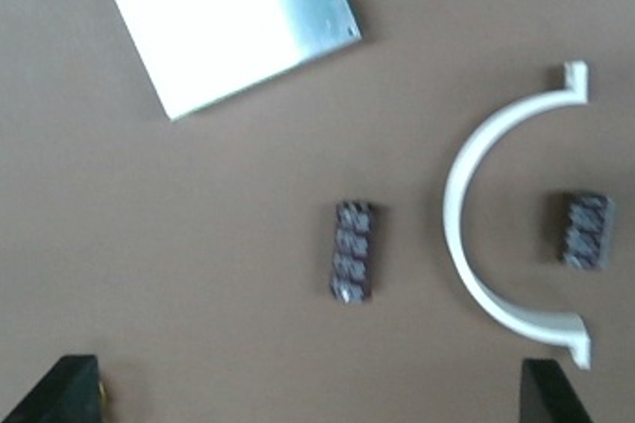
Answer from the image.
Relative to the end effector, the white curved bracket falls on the right.
